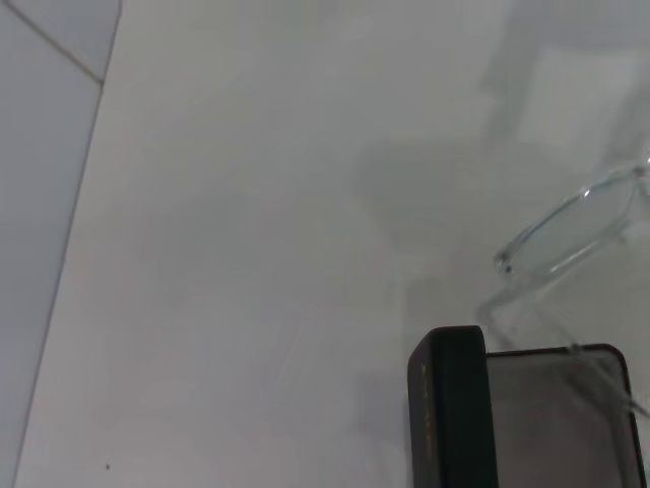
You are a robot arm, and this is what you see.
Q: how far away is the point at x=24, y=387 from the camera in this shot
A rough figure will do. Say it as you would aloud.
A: fifteen inches
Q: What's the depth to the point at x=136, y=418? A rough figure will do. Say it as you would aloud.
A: fourteen inches
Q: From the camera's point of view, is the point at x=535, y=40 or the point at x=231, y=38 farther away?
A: the point at x=231, y=38
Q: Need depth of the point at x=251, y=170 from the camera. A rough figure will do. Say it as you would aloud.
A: fifteen inches
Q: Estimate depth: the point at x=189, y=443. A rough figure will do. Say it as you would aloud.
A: thirteen inches
